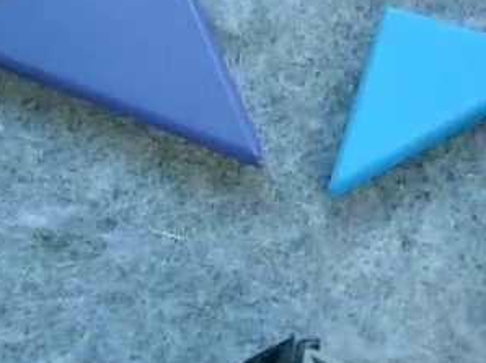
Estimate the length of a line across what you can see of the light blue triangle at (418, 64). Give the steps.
Physical size ≈ 2.4 cm
Opposite edges: (389, 8), (454, 132)
Size in the image = √((454 − 389)² + (132 − 8)²) = 140 px
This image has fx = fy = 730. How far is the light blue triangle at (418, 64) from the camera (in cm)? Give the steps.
Distance from the camera = focal length × physical size ÷ size in the image = 730 × 2.4 ÷ 140 = 12.5 cm
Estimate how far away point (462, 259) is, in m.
0.132
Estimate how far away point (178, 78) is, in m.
0.129
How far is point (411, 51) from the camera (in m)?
0.126
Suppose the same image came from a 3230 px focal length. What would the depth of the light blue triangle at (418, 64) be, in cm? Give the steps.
Distance from the camera = focal length × physical size ÷ size in the image = 3230 × 2.4 ÷ 140 = 55.4 cm
